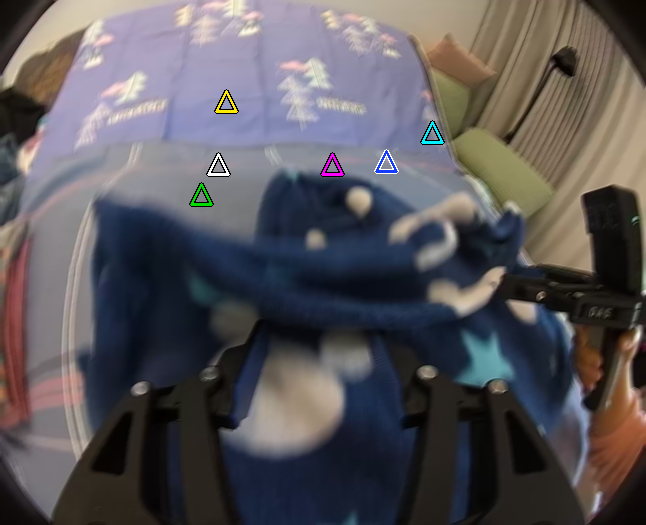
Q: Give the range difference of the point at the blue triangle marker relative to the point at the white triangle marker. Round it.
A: About 18 centimetres.
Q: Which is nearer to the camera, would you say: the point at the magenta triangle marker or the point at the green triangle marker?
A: The point at the green triangle marker is nearer the lens.
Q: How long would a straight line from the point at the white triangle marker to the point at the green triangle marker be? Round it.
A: Close to 13 centimetres.
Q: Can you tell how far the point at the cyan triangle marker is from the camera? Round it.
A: Maybe 80 centimetres.
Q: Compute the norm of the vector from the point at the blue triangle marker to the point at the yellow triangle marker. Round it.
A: About 43 centimetres apart.
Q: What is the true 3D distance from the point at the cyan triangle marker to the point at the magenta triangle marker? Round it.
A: Approximately 61 centimetres.
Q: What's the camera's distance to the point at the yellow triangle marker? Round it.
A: Estimated at 48 centimetres.
